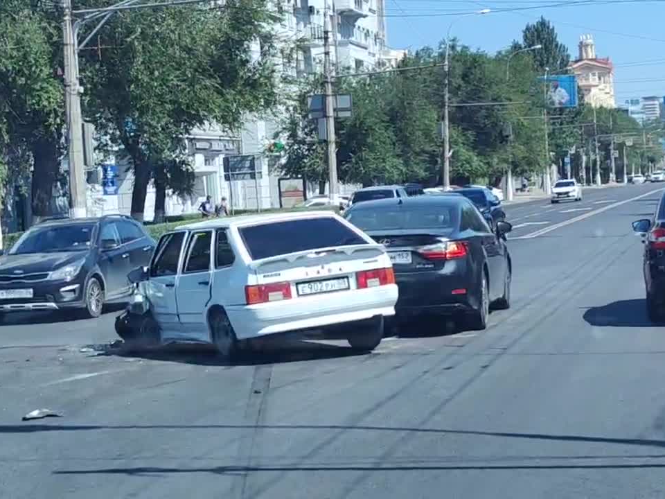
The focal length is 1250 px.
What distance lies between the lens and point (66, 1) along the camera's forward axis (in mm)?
29783

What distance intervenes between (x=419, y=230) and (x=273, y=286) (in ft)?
8.42

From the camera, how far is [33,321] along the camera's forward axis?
19.5 metres

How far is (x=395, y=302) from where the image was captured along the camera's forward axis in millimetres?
12830

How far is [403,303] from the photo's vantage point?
13.7 m

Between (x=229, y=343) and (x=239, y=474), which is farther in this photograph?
(x=229, y=343)

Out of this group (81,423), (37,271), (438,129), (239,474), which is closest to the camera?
(239,474)

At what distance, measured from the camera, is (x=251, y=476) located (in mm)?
7550

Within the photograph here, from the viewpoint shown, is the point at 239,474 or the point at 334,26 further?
the point at 334,26

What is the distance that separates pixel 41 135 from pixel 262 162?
3354 centimetres

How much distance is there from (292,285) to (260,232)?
0.90 m

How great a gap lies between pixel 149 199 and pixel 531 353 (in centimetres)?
5698

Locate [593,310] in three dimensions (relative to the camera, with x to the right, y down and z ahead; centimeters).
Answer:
(340, 79, 1627)

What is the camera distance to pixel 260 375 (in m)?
11.8

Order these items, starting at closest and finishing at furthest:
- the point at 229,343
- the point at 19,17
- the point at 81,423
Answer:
the point at 81,423, the point at 229,343, the point at 19,17

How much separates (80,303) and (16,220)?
101 ft

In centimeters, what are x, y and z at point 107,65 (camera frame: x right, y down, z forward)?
(-658, -537, 3642)

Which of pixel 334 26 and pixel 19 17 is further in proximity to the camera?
pixel 334 26

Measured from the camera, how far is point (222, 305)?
41.2 ft

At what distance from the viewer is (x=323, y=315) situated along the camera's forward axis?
12250 mm

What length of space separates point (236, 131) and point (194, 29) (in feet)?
27.1

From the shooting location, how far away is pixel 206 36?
124ft

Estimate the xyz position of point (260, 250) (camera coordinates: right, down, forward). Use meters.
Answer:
(-0.72, 0.01, 12.62)
